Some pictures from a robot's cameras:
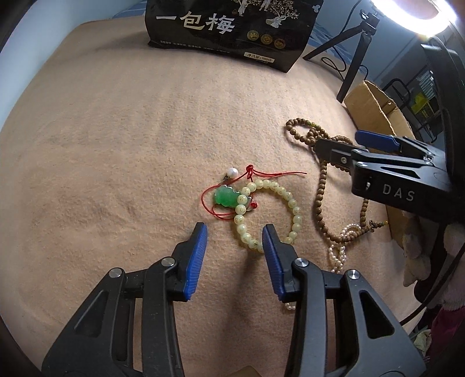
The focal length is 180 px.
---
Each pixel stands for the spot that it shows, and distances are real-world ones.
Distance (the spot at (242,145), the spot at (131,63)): 192 mm.
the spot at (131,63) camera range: 170 mm.
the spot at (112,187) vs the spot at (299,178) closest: The spot at (112,187).
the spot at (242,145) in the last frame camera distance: 160 mm.
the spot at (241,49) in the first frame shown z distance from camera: 205 mm.
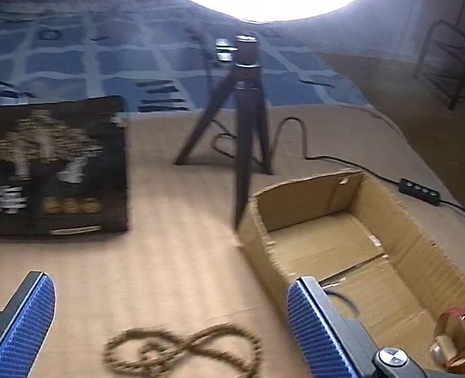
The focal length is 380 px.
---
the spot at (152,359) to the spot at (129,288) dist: 77 mm.
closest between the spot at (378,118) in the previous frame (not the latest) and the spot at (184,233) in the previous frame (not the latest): The spot at (184,233) in the previous frame (not the latest).
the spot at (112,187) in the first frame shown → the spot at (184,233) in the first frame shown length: 68 mm.
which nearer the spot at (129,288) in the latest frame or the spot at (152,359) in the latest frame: The spot at (152,359) in the latest frame.
